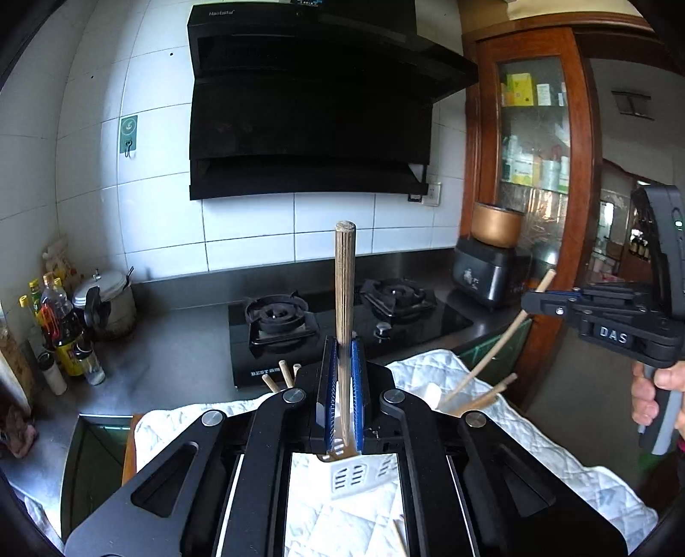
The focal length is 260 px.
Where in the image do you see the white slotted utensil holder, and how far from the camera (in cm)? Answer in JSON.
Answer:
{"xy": [355, 476], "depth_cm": 26.4}

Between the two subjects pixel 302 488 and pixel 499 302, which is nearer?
pixel 302 488

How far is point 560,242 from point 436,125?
76.1 centimetres

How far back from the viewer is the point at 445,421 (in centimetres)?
6.8

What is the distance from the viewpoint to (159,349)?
1.977ft

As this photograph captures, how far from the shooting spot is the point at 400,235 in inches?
45.22

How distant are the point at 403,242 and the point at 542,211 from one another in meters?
0.671

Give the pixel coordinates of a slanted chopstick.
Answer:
(498, 345)

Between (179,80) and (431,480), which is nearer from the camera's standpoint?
(431,480)

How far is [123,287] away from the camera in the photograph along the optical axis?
619mm

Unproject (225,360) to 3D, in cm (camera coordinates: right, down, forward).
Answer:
(-30.9, 21.4, 61.0)

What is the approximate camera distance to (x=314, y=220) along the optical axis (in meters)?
0.969

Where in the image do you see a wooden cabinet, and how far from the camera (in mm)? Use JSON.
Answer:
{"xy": [535, 137], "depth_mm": 824}

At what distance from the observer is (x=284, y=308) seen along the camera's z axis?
0.789 m

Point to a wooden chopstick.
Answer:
[345, 279]

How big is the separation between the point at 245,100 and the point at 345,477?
0.924 metres

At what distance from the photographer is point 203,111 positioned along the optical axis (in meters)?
0.593

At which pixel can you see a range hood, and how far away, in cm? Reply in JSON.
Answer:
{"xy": [308, 107], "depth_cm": 72.1}

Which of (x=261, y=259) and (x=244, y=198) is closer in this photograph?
(x=244, y=198)

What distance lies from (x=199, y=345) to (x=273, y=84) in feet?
2.686

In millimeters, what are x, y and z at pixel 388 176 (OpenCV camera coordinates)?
(165, -387, 954)

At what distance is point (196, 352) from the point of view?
62.0cm
